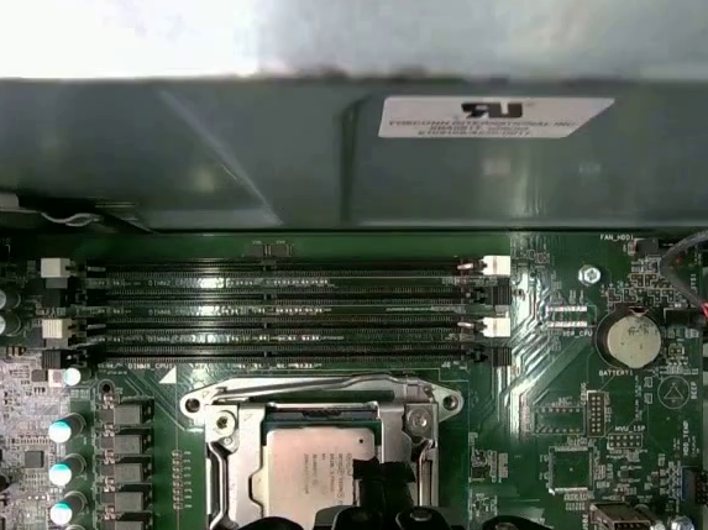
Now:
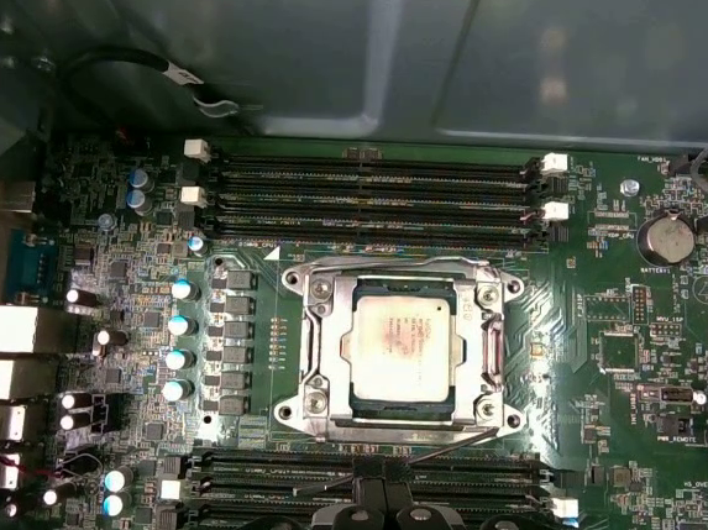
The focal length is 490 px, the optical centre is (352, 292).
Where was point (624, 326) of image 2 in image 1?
[578, 440]
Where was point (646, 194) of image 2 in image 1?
[609, 281]
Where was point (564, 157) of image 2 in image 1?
[506, 257]
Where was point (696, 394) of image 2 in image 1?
[654, 527]
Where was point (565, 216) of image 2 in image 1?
[507, 333]
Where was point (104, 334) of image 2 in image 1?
out of view
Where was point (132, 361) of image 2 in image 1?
[17, 507]
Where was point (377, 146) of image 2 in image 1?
[286, 237]
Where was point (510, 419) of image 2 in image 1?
out of view
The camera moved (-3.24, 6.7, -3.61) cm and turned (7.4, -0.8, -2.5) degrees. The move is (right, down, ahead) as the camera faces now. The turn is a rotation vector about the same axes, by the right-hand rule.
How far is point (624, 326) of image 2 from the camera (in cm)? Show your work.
In image 1: (578, 440)
Lens distortion: small
Corrected for the turn = (578, 440) rotated by (-7.4, 0.8, 2.5) degrees = (590, 524)
Parallax in y = 524 − 326 = 198 px
Pixels from centre = 524 − 292 = 232 px
Depth = (focal length × move down − pixels from centre × move ahead) / parallax = (490 × 6.7 − 232 × (-3.61)) / 198 = (3283 − (-837.52)) / 198 = 4120.52 / 198 = 20.8 cm
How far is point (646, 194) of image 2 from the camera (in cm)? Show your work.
In image 1: (609, 281)
Lens distortion: small
Corrected for the turn = (609, 281) rotated by (-7.4, 0.8, 2.5) degrees = (618, 356)
Parallax in y = 356 − 194 = 162 px
Pixels from centre = 356 − 292 = 64 px
Depth = (focal length × move down − pixels from centre × move ahead) / parallax = (490 × 6.7 − 64 × (-3.61)) / 162 = (3283 − (-231.04)) / 162 = 3514.04 / 162 = 21.7 cm
